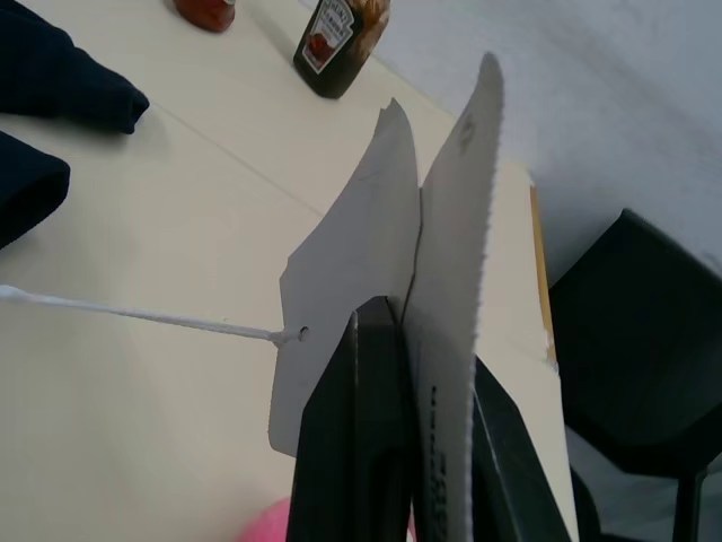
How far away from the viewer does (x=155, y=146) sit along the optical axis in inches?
12.98

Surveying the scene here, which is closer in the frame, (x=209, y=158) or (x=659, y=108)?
(x=209, y=158)

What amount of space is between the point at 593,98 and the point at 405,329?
75.1 centimetres

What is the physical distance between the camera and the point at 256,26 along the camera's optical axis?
1.773 ft

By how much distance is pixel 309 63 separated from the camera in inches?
19.19

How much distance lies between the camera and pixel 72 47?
0.900ft

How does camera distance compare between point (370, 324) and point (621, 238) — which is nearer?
point (370, 324)

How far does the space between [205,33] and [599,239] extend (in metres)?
0.676

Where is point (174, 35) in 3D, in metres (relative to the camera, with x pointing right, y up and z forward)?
(-0.180, 0.235, 0.441)

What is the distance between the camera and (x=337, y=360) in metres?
0.073

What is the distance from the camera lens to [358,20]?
1.444ft

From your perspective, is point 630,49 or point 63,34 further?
point 630,49

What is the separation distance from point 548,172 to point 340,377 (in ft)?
2.606

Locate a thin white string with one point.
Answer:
(146, 318)

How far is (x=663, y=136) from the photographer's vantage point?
698mm

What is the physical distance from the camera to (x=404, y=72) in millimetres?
689

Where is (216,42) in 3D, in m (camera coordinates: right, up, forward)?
(-0.147, 0.243, 0.469)

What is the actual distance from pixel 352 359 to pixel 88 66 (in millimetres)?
301
